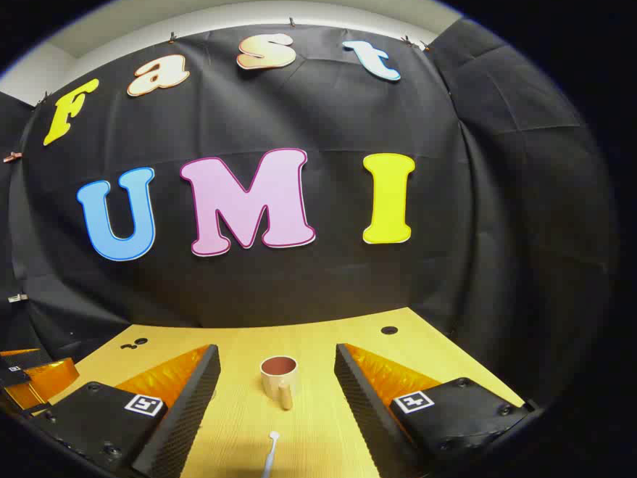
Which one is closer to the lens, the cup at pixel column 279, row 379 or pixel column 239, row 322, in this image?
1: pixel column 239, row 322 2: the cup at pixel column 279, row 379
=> 2
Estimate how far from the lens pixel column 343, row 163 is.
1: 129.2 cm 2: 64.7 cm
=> 2
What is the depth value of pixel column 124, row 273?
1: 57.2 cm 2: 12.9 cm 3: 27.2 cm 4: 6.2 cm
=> 1
